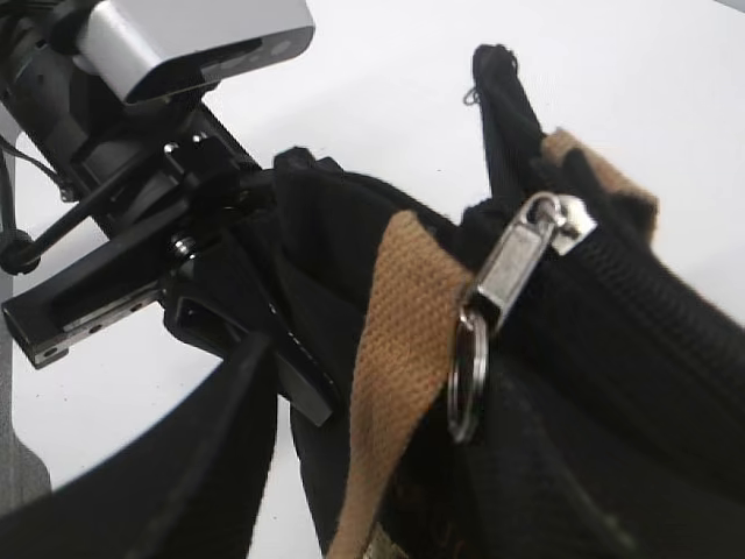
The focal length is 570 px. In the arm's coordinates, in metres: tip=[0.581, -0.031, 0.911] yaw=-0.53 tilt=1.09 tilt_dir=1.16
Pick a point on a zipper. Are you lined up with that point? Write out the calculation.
Zipper: pixel (653, 292)
Going straight down, the gripper lands at: (452, 543)
Offset right in the picture ≈ 0.057 m
Offset up in the picture ≈ 0.007 m
Picture right, in the arm's axes = (cos(yaw), sin(yaw)) = (cos(-0.53), sin(-0.53)) = (0.863, -0.506)
Picture up, in the arm's axes = (-sin(yaw), cos(yaw)) = (0.506, 0.863)
Move = offset right × picture right + offset up × picture up = 0.057 × (0.863, -0.506) + 0.007 × (0.506, 0.863) = (0.053, -0.023) m
Goal = tip + move = (0.581, -0.031) + (0.053, -0.023) = (0.634, -0.054) m
Length of the move = √(0.053² + (-0.023)²) = 0.058 m
Lined up (within 0.02 m)? 0.058 ≥ 0.02, so no
